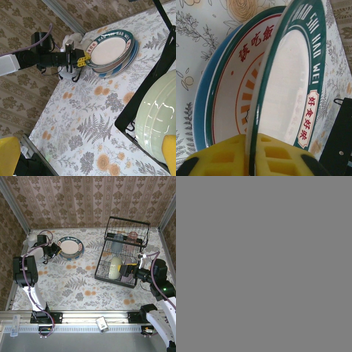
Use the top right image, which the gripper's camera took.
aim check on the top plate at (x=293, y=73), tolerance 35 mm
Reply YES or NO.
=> NO
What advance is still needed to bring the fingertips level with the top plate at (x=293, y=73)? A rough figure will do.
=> I'd say 9 cm.
